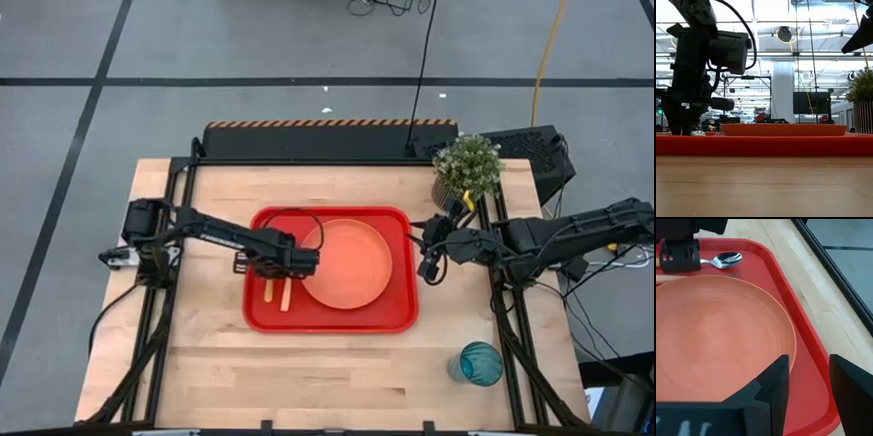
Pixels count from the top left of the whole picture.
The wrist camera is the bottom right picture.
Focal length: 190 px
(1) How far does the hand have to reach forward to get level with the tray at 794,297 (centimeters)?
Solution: 29
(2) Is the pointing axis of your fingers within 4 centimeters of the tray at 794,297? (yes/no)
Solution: Yes
